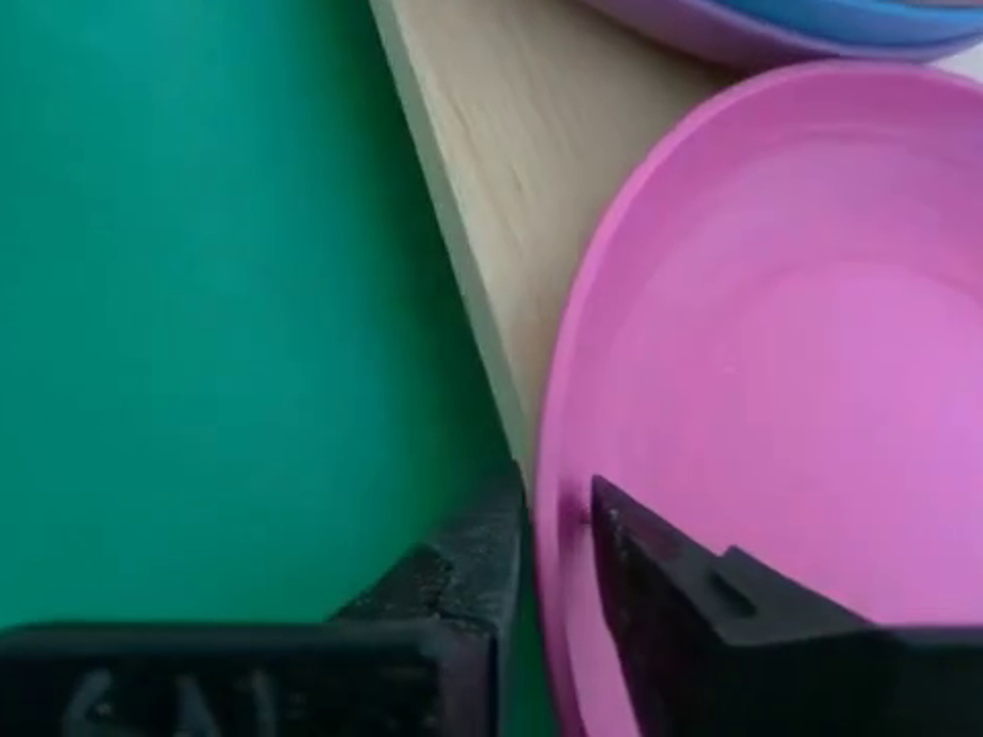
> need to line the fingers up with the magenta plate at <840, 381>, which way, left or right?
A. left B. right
B.
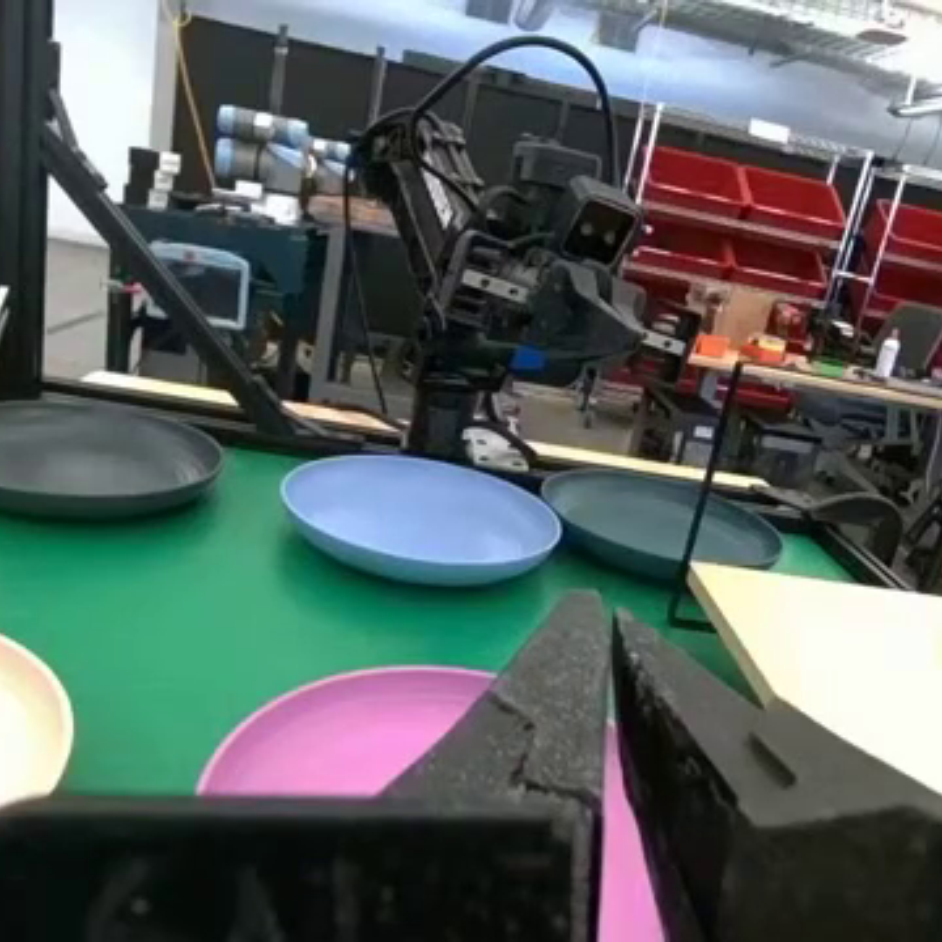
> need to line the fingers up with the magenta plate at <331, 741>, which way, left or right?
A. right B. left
B.
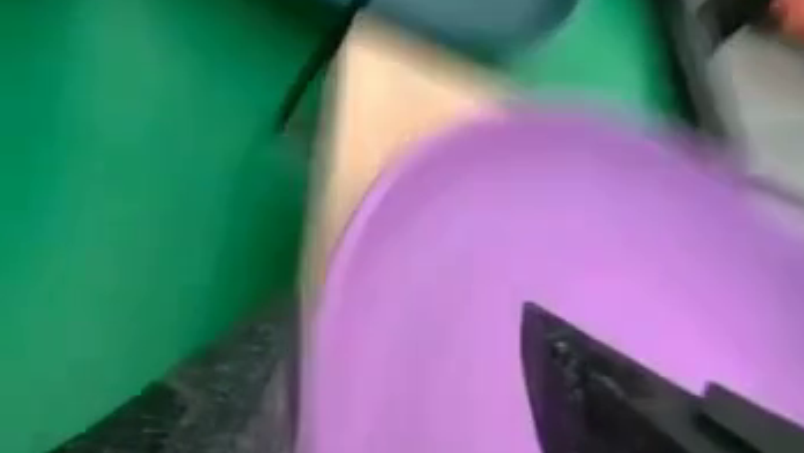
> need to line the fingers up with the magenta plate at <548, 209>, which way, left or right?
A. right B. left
A.
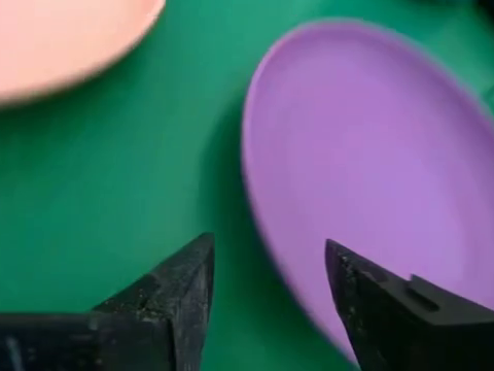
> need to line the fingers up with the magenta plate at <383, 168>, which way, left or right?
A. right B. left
A.
